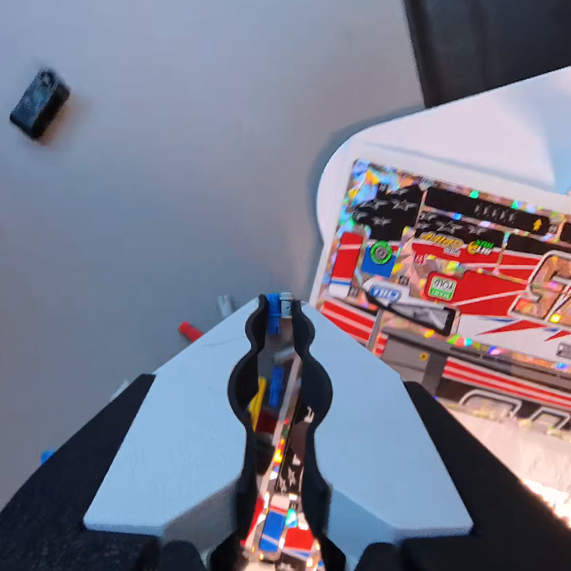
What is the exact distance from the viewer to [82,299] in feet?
0.488

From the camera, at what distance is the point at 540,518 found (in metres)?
0.060

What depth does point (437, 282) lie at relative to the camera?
0.501 feet

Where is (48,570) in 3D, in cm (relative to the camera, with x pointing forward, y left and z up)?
(5.2, 3.5, -4.2)

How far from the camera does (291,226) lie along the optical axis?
158 millimetres

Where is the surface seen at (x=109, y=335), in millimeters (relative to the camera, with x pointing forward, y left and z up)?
(149, 68, -21)

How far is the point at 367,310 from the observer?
0.152 metres

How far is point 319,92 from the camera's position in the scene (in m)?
0.161

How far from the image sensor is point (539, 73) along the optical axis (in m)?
0.170

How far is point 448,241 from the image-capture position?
0.154 m

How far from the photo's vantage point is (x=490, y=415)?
0.149 metres
